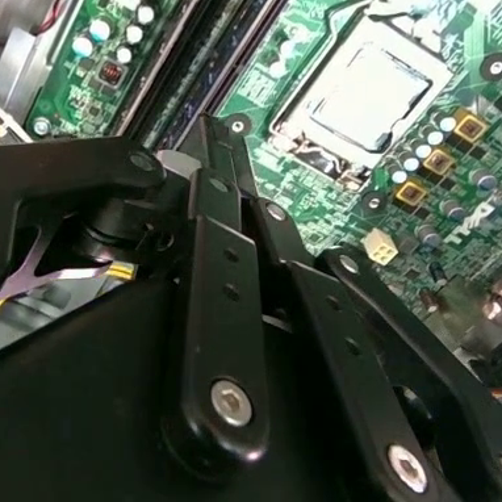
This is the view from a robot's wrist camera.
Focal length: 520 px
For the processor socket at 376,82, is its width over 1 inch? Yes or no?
Yes.

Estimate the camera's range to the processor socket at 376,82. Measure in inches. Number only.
8.2

